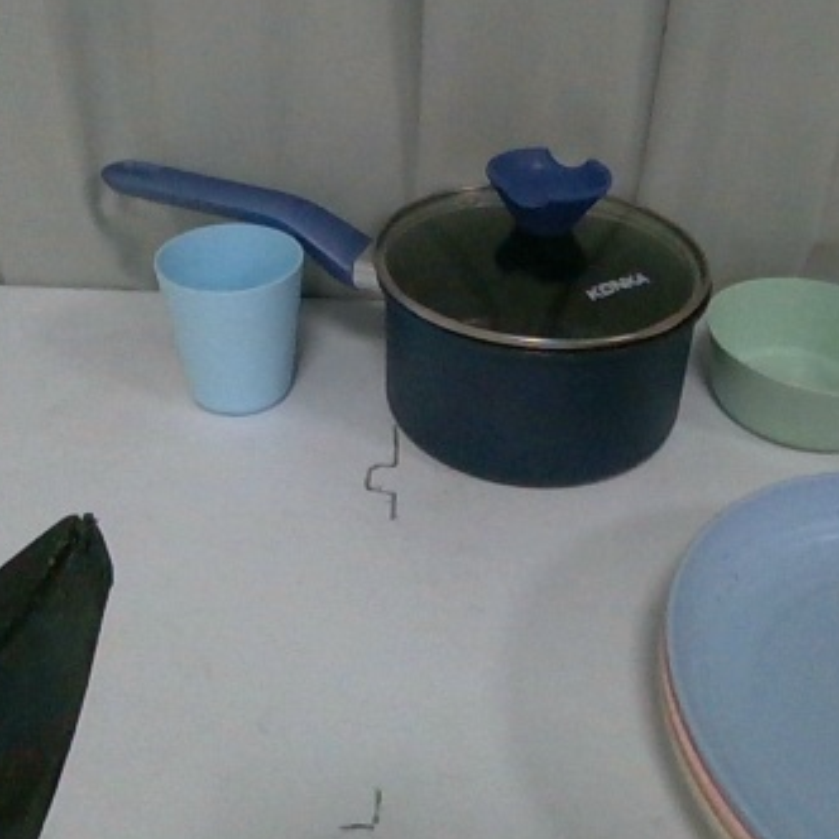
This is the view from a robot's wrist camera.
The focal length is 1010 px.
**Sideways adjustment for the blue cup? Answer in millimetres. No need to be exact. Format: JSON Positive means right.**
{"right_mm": -97}

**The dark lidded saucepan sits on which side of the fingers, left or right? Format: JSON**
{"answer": "right"}

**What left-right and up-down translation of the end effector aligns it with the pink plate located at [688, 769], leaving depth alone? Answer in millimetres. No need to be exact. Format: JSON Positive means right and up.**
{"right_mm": 89, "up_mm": -240}

